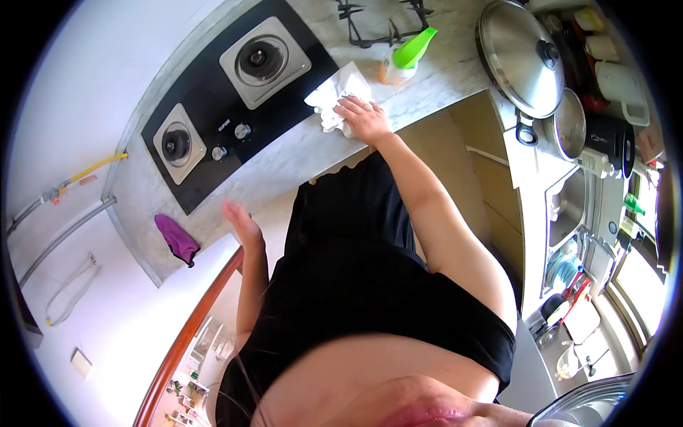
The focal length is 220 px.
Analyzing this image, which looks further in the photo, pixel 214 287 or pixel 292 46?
pixel 214 287

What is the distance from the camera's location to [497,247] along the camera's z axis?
1.406 meters

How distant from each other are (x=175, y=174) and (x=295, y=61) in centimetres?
57.0

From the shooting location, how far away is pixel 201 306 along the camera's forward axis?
3.771ft

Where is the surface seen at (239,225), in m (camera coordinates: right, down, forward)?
(-0.212, 0.011, 0.438)

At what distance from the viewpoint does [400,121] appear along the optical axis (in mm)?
513

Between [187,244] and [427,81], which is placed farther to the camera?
[187,244]

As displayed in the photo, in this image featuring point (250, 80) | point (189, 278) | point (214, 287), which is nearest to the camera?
point (250, 80)

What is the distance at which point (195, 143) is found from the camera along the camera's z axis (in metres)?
0.559

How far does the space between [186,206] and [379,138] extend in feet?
6.453

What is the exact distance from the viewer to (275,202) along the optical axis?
4.740ft

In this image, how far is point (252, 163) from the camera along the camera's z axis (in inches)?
23.61

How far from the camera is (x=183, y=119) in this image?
0.521m

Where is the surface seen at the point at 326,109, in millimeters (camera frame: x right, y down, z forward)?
(-29, -275, 492)

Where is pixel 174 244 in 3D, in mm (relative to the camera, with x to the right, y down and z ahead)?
(-699, 108, 739)

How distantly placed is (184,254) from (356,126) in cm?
84.4

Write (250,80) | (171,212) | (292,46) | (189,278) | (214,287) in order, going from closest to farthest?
1. (292,46)
2. (250,80)
3. (171,212)
4. (214,287)
5. (189,278)

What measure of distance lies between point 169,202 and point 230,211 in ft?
1.593

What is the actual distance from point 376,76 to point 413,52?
9.50 inches

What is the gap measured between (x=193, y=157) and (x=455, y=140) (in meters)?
1.501

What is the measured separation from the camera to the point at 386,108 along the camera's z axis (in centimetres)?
49.6

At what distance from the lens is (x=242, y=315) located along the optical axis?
16.18 inches
